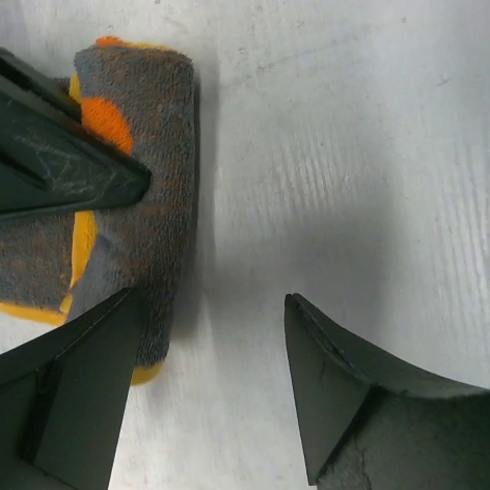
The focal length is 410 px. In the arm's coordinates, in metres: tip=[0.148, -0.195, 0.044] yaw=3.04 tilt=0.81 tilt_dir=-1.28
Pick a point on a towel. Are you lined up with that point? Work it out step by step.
Towel: pixel (46, 269)
Going straight down, the gripper lands at: (242, 282)
Gap right in the image ≈ -0.104 m
Gap up in the image ≈ -0.001 m
Image right, in the arm's axes = (cos(yaw), sin(yaw)) = (cos(3.04), sin(3.04)) = (-0.995, 0.101)
Image up, in the arm's axes = (-sin(yaw), cos(yaw)) = (-0.101, -0.995)
Move = gap right × image right + gap up × image up = -0.104 × (-0.995, 0.101) + (-0.001) × (-0.101, -0.995) = (0.104, -0.010) m
Goal = tip + move = (0.148, -0.195) + (0.104, -0.010) = (0.252, -0.205) m
Distance to move = √(0.104² + (-0.010)²) = 0.104 m
Lined up (within 0.02 m)? 0.104 ≥ 0.02, so no
